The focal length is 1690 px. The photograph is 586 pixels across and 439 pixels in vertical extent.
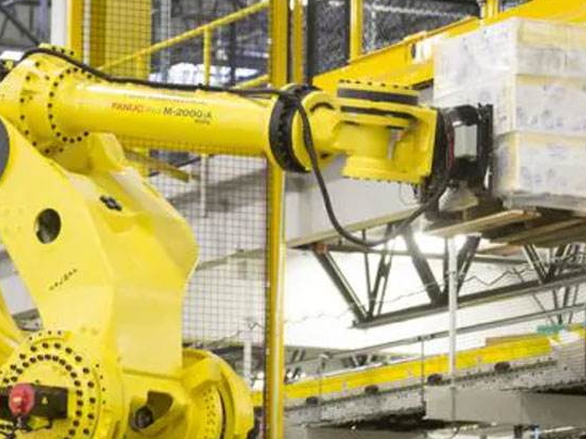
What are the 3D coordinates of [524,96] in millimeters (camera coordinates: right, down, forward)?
(1036, -549, 7549)

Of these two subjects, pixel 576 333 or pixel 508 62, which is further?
pixel 576 333

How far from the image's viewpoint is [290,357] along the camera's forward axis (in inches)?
751

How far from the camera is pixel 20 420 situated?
24.6 ft

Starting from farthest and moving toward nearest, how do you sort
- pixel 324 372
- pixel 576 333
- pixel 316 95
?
pixel 324 372
pixel 576 333
pixel 316 95

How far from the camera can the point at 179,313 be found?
8209 millimetres

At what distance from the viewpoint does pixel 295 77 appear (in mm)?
10874

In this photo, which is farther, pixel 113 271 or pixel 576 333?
pixel 576 333

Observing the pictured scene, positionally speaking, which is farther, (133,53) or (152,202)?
(133,53)

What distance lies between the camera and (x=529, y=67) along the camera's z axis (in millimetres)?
7655

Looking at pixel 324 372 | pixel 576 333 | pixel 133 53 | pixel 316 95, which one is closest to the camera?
pixel 316 95

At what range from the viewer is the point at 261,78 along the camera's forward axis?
1144 cm

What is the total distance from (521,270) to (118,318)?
7979 mm

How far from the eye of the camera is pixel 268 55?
10940mm

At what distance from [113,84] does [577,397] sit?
6.45m

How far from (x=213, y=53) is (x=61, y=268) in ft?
22.8

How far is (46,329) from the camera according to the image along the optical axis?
312 inches

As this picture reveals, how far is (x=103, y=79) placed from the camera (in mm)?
8378

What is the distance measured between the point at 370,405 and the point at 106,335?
7.78m

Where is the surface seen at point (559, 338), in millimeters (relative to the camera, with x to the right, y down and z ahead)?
(2147, 961, 13560)

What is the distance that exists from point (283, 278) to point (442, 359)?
16.3 ft

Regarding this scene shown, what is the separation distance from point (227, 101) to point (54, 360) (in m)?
1.44

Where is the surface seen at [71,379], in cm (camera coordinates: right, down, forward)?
(-99, 72, 757)
